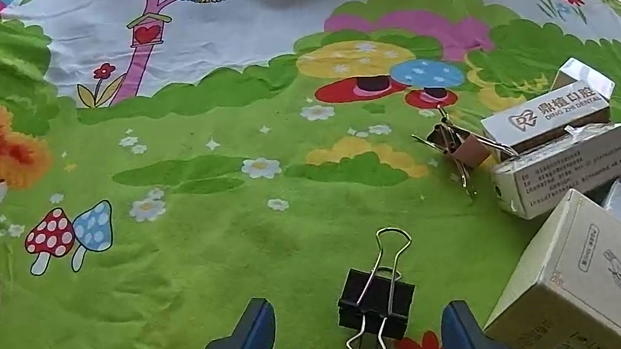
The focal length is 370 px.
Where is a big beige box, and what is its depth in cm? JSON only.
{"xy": [594, 307], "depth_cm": 9.8}
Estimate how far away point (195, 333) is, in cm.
13.3
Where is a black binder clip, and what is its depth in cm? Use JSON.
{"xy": [374, 302], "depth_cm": 12.9}
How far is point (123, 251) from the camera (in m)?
0.15
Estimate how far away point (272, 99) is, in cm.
22.3
